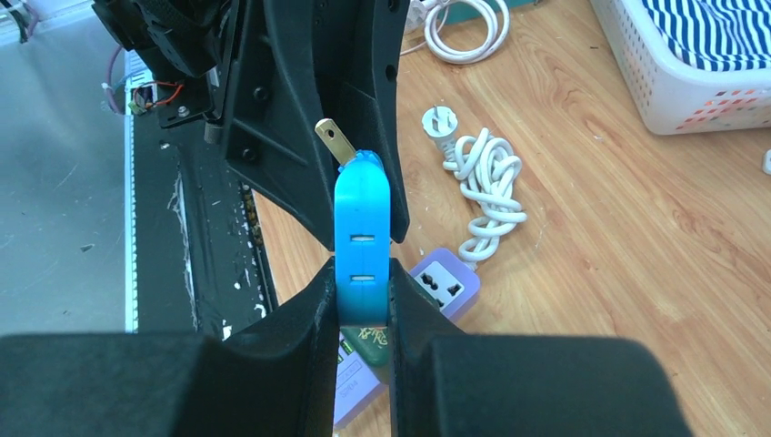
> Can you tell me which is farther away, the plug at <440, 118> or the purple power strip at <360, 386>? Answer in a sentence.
Out of the plug at <440, 118> and the purple power strip at <360, 386>, the one further from the camera is the plug.
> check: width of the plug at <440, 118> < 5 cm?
yes
